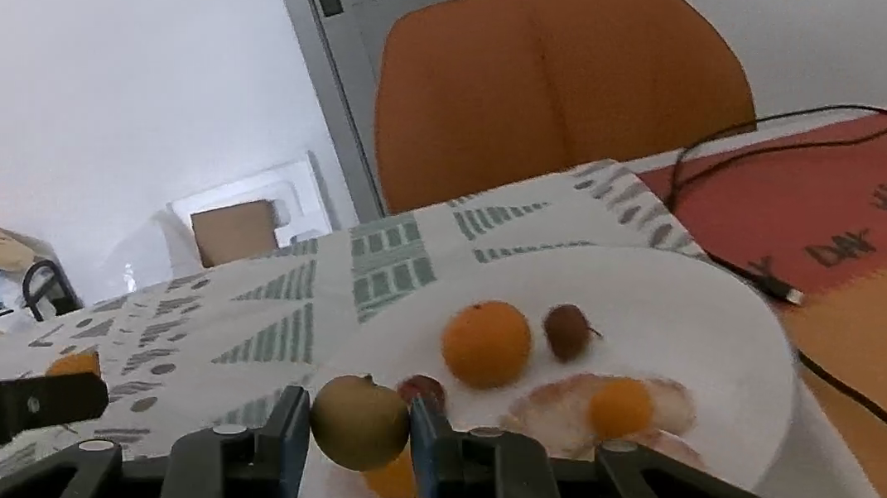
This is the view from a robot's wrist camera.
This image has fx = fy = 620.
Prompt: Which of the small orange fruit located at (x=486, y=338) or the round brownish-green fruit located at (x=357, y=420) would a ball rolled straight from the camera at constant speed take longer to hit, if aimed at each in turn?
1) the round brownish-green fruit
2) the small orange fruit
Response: 2

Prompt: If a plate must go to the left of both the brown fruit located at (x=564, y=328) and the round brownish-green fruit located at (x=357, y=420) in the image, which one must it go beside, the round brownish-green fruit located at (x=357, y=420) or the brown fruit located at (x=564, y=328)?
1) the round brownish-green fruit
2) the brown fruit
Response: 1

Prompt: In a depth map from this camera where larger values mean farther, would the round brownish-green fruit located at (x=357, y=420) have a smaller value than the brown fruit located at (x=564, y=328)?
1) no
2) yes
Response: 2

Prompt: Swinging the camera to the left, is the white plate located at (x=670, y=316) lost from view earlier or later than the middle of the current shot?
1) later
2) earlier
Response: 2

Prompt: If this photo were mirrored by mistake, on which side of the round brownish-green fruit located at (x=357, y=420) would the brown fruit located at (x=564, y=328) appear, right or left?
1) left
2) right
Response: 1

